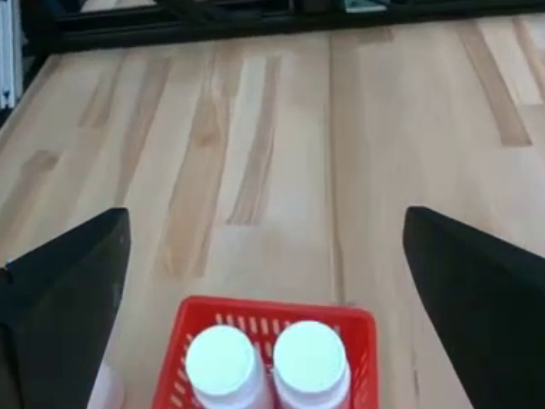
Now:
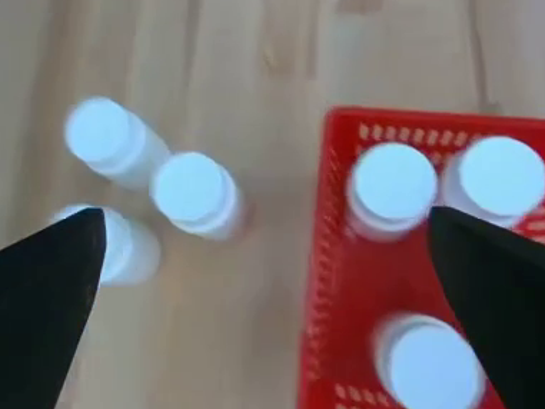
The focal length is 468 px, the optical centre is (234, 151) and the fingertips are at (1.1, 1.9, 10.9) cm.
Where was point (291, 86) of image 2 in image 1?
[181, 282]
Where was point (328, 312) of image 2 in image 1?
out of view
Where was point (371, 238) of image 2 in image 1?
out of view
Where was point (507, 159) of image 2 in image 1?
[313, 341]
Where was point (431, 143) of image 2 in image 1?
[265, 331]
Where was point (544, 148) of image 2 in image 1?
[356, 335]
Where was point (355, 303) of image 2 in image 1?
out of view
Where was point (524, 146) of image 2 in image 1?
[327, 330]
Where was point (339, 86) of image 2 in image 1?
[222, 283]
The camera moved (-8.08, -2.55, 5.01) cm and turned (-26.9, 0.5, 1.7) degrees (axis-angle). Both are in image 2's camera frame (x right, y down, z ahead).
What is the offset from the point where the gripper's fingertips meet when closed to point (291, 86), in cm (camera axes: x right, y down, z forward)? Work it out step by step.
In image 1: (181, 282)
Lens distortion: small
Without the rotation = (181, 282) rotated by (26.9, -0.5, -1.7) degrees = (178, 59)
Shift in x = 178 − 291 = -113 px
Pixels from centre = 178 − 234 = -56 px
Depth = (focal length × move right − pixels from centre × move ahead) ÷ shift = (468 × (-8.08) − (-56) × 5.01) ÷ (-113) = (-3781.44 − (-280.56)) ÷ (-113) = -3500.88 ÷ (-113) = 31.0 cm
Right of the camera = (x − centre x) × depth ÷ focal length = (291 − 234) × 31.0 ÷ 468 = 3.8 cm
Down from the camera = (y − centre y) × depth ÷ focal length = (86 − 151) × 31.0 ÷ 468 = -4.3 cm
Offset = (right, down, depth) − fingertips = (3.8, -4.3, 31.0) − (1.1, 1.9, 10.9) = (2.7, -6.2, 20.1) cm
Between the fingers? no
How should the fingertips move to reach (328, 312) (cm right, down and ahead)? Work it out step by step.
In image 1: out of view, so can't triangulate
Depth ≈ 24.4 cm
Right of the camera = (x − centre x) × depth ÷ focal length = (328 − 234) × 24.4 ÷ 468 = 4.9 cm
Down from the camera = (y − centre y) × depth ÷ focal length = (312 − 151) × 24.4 ÷ 468 = 8.4 cm
Offset = (right, down, depth) − fingertips = (4.9, 8.4, 24.4) − (1.1, 1.9, 10.9) = (3.8, 6.5, 13.5) cm
Between the fingers? no
